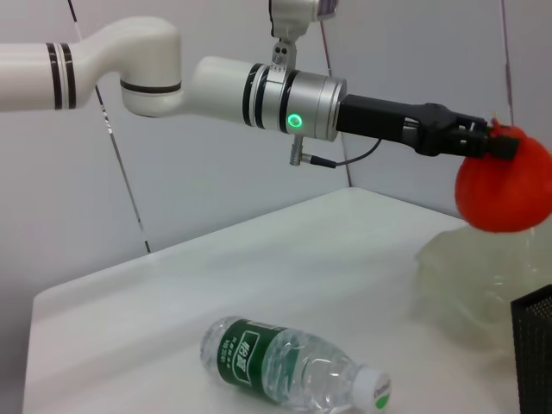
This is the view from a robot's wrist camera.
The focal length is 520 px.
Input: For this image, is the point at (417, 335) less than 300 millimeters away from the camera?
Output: No.
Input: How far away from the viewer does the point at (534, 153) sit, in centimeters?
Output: It's about 44.3 centimeters away.
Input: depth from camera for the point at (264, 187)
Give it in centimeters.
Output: Close to 98.0 centimeters.
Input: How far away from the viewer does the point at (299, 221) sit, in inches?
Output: Looks like 35.7 inches.
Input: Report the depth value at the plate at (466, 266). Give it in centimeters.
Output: 56.7 centimeters.
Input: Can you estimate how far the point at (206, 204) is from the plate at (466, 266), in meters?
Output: The distance is about 0.515 meters.
